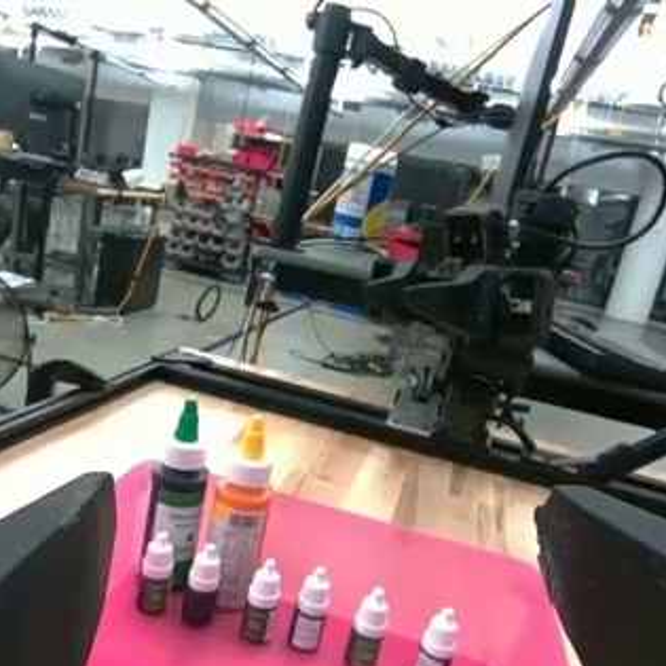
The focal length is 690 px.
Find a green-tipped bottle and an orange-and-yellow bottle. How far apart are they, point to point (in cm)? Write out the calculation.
Green-tipped bottle: pixel (178, 472), depth: about 42.1 cm
Orange-and-yellow bottle: pixel (239, 510), depth: about 41.7 cm
Difference in the image plane: about 4.4 cm
Depth difference = 42.1 - 41.7 = 0.4 cm
Distance = sqrt(difference in the image plane^2 + depth difference^2) = sqrt(4.4^2 + 0.4^2) = 4.4 cm
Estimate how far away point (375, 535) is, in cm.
46.0
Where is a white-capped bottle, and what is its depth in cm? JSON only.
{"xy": [442, 631], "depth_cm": 40.3}
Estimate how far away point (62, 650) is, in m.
0.082
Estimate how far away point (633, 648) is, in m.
0.084
